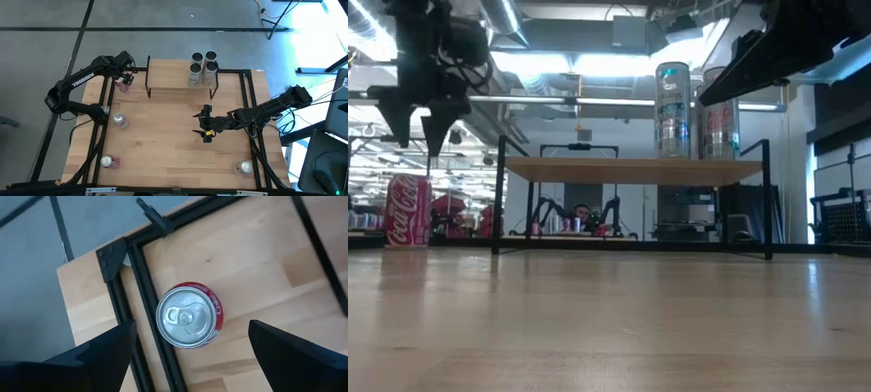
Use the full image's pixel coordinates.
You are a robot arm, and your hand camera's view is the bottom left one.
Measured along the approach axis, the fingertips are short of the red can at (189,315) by 0.047m.
